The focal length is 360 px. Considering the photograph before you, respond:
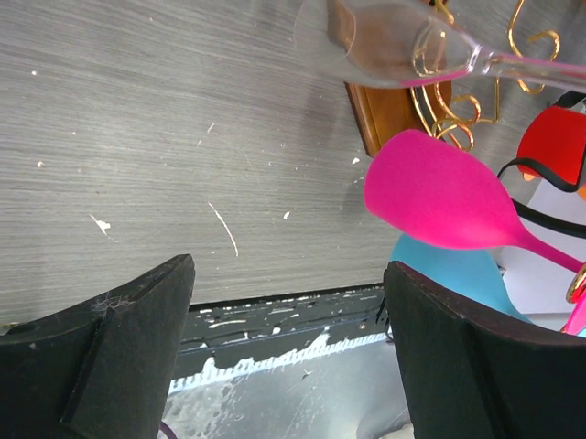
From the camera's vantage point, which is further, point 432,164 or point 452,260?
point 452,260

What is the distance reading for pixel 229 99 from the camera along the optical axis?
1.050 ft

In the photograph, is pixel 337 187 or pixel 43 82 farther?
pixel 337 187

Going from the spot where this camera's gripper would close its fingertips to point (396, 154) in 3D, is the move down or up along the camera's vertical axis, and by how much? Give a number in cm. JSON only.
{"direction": "up", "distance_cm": 7.0}

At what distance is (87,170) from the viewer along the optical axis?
0.944 feet

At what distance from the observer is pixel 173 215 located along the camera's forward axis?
0.34 meters

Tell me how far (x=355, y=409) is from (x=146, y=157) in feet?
2.29

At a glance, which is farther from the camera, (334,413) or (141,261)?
(334,413)

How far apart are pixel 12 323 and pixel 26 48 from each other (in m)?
0.23

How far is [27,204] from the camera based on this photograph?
277 millimetres

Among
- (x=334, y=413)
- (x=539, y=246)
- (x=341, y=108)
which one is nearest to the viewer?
(x=539, y=246)

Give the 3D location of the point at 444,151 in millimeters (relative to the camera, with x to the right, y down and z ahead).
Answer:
(113, -53, 268)

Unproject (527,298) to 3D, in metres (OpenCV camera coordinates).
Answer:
(0.529, 0.174, 0.801)

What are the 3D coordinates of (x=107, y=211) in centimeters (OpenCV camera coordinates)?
(-16.2, -0.8, 31.1)

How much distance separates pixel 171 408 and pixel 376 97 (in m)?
0.46

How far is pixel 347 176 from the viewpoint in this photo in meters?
0.44

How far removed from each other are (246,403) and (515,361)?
0.56 metres

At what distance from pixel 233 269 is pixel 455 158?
262 mm

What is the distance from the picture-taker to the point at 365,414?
805mm

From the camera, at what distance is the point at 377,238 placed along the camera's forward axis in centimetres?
52.6

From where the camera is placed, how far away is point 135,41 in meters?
0.26

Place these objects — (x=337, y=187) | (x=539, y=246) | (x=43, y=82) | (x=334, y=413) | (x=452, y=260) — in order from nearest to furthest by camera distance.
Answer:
(x=539, y=246) < (x=43, y=82) < (x=452, y=260) < (x=337, y=187) < (x=334, y=413)

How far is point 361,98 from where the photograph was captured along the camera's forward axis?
38.0 centimetres

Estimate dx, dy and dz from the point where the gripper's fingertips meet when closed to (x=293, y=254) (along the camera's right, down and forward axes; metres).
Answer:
(0.002, 0.025, 0.304)

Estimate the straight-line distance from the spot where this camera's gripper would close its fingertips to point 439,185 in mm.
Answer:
157

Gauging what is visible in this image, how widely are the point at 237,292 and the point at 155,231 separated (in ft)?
0.44

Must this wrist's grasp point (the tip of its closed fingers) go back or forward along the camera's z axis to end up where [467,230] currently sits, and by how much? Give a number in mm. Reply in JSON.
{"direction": "forward", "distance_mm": 100}
